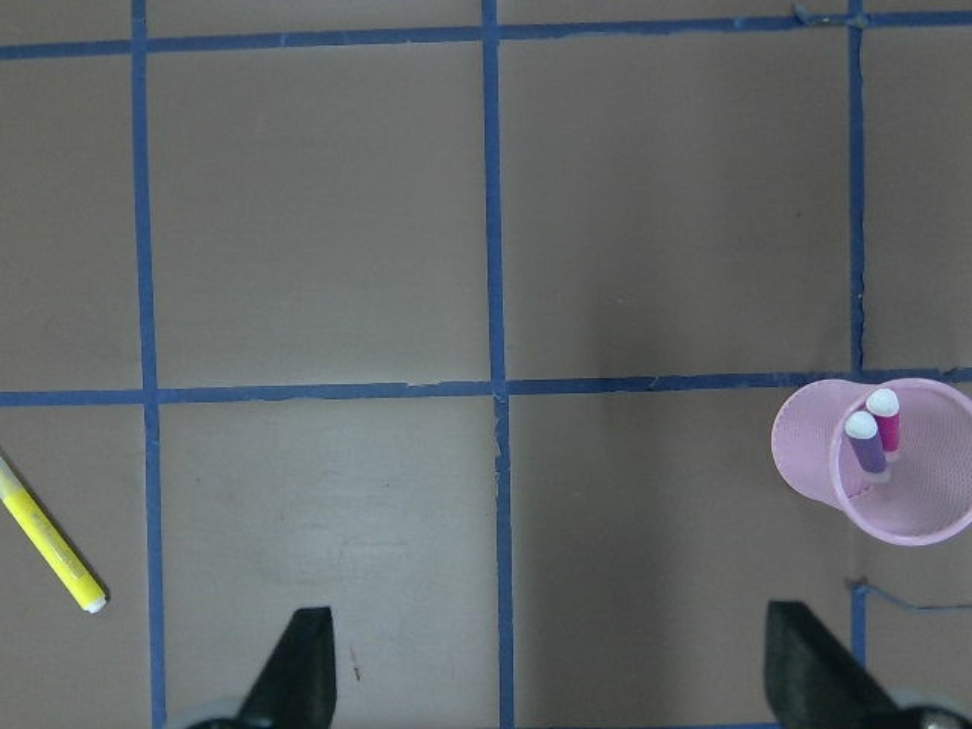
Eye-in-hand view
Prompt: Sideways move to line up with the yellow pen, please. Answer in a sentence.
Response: Centering the tool tip on the yellow pen calls for a sideways translation of 0.319m to the left.

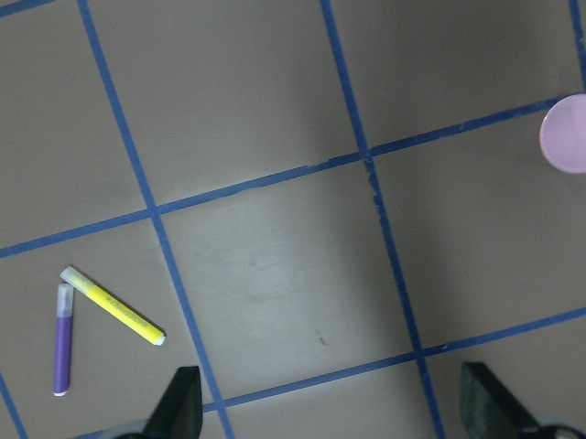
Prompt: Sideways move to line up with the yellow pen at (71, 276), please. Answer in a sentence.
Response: Centering the tool tip on the yellow pen calls for a sideways translation of 0.262m to the left.

